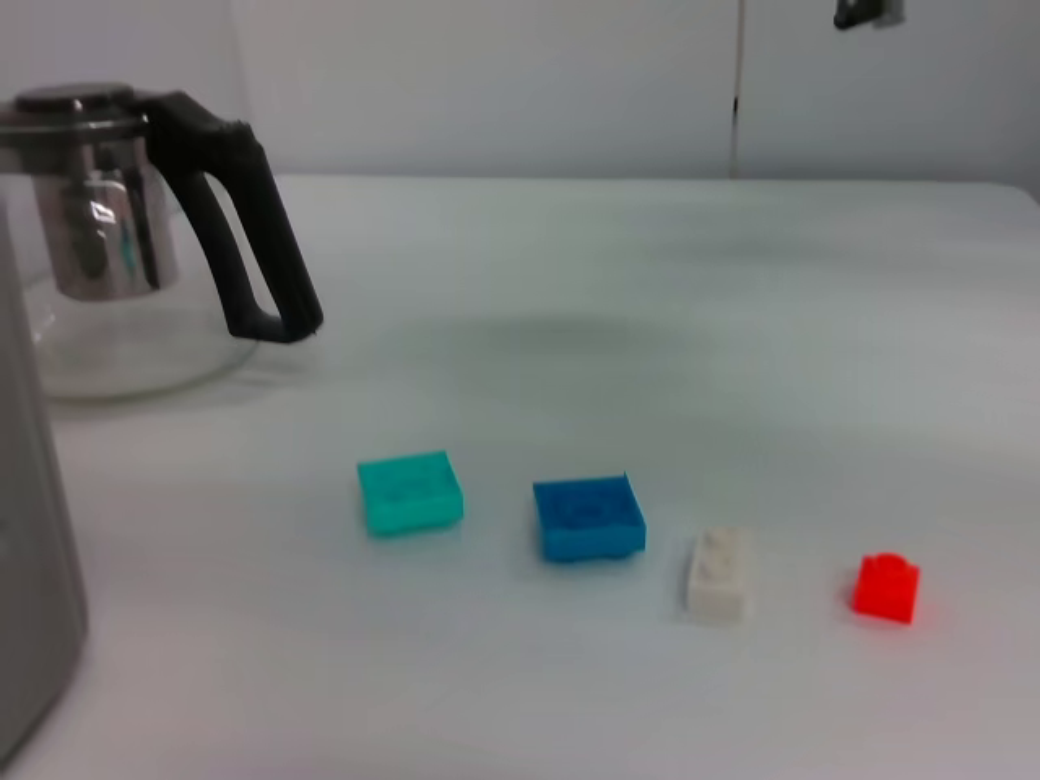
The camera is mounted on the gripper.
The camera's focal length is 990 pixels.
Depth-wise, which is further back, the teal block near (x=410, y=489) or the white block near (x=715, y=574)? the teal block
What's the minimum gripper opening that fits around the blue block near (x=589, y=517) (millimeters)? 33 mm
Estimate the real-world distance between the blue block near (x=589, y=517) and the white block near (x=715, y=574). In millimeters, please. 45 mm
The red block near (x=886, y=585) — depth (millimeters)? 277 mm
